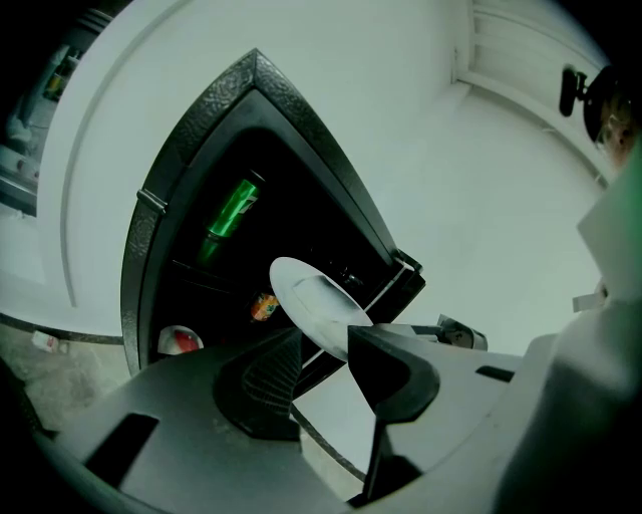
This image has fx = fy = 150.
(1) I need to know which is nearer the camera, the surface at <426, 318> or the green can located at <234, 209>.
Solution: the green can located at <234, 209>
(2) I need to know if the surface at <448, 247> is closer than 21 centimetres to the camera. Answer yes or no.
Solution: no
(3) distance camera the surface at <388, 235>
Solution: 21.7 centimetres
(4) distance camera the surface at <361, 188>
Solution: 14.2 centimetres
